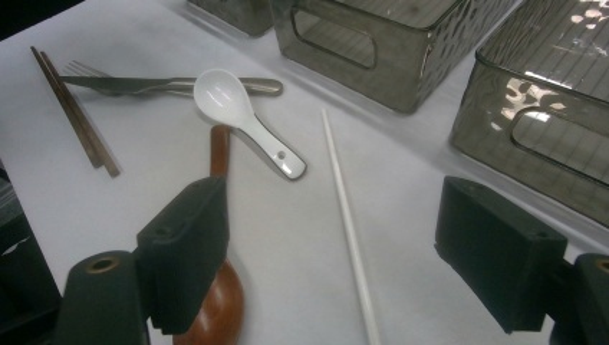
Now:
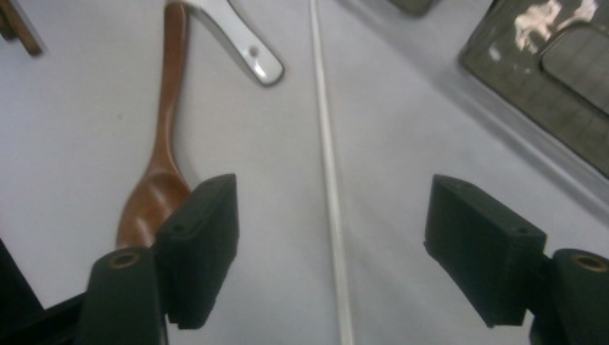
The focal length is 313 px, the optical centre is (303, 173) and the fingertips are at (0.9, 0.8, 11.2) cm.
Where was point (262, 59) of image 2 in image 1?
[288, 160]
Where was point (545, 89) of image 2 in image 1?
[527, 159]
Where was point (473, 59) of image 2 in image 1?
[461, 141]
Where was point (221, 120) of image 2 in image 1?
[258, 211]
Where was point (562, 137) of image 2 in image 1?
[554, 195]
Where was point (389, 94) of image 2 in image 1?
[396, 176]
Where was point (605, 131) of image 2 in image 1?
[591, 188]
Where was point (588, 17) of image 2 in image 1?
[535, 103]
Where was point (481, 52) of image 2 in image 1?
[467, 135]
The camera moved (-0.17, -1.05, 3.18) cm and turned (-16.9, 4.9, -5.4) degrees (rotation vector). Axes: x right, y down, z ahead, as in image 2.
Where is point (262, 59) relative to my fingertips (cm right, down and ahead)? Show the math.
Match in image 1: (288, 160)
Lens distortion: small
Without the rotation = (288, 160) rotated by (16.9, -4.9, 5.4) degrees = (265, 60)
Parallax in x = 265 - 262 = 3 px, too small to triangulate
Estimated depth: about 18.3 cm
Right of the camera = (x - centre x) * depth / focal length = (262 - 303) * 18.3 / 313 = -2.4 cm
Down from the camera = (y - centre y) * depth / focal length = (59 - 173) * 18.3 / 313 = -6.7 cm
From the fingertips = (right, down, depth) - fingertips = (-2.4, -6.7, 18.3) - (0.9, 0.8, 11.2) = (-3.3, -7.5, 7.1) cm
Would closing now pinch that exact spot? no
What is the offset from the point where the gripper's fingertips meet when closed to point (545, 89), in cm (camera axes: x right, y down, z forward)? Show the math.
Match in image 1: (527, 159)
Lens distortion: small
Without the rotation = (527, 159) rotated by (16.9, -4.9, 5.4) degrees = (503, 87)
Parallax in x = 503 - 545 = -42 px
Pixels from centre = 503 - 303 = 200 px
Depth = (focal length * move right - pixels from centre * move ahead) / parallax = (313 * (-0.17) - 200 * 3.18) / (-42) = (-53.21 - 636) / (-42) = -689.21 / (-42) = 16.4 cm
Right of the camera: about 12.8 cm
Down from the camera: about -4.5 cm
From the fingertips = (right, down, depth) - fingertips = (12.8, -4.5, 16.4) - (0.9, 0.8, 11.2) = (11.9, -5.3, 5.2) cm
Would closing now pinch that exact spot? no
